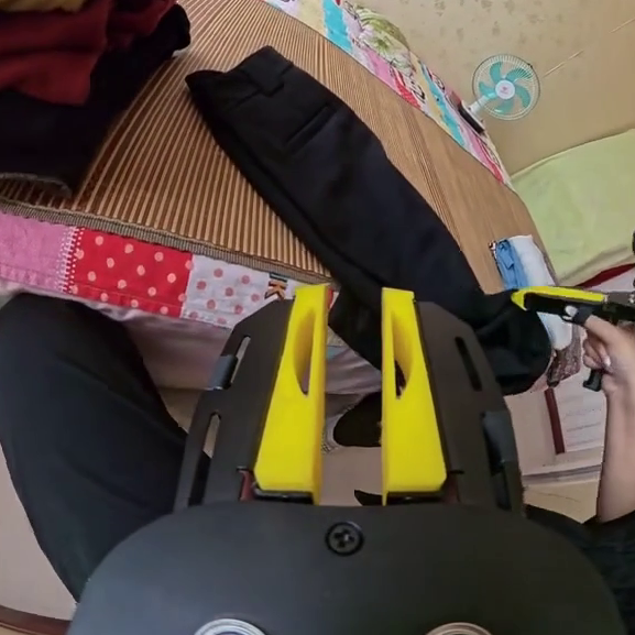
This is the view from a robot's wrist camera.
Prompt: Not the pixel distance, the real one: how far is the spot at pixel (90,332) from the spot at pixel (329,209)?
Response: Around 11.6 inches

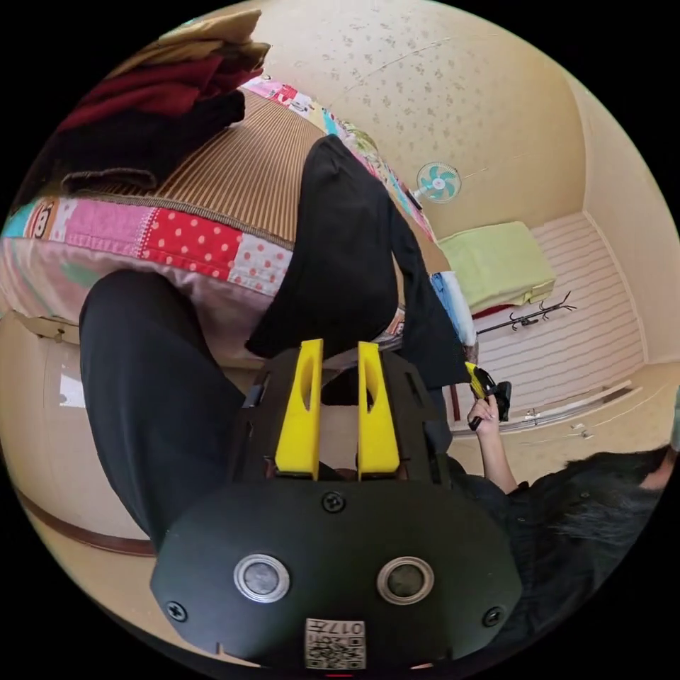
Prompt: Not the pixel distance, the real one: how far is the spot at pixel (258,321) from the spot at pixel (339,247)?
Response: Around 7.0 inches

